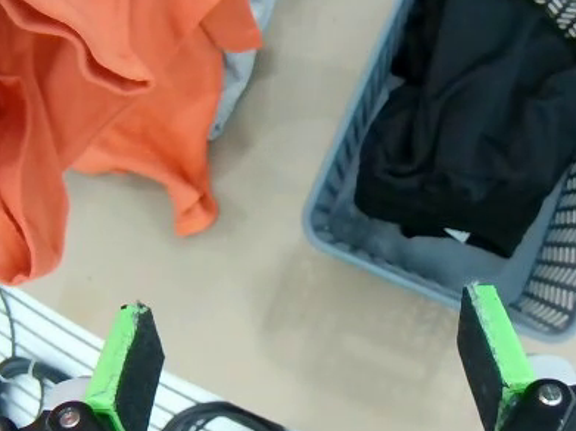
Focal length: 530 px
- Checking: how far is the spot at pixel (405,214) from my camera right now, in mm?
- Approximately 396 mm.
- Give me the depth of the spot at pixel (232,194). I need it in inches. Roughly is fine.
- Close to 20 in.
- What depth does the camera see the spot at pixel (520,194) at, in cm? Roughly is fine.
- Around 40 cm.
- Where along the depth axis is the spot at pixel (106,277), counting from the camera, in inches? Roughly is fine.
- Around 21 in.
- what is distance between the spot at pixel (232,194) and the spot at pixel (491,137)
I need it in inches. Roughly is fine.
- ~10 in
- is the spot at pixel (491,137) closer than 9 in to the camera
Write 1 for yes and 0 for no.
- 0
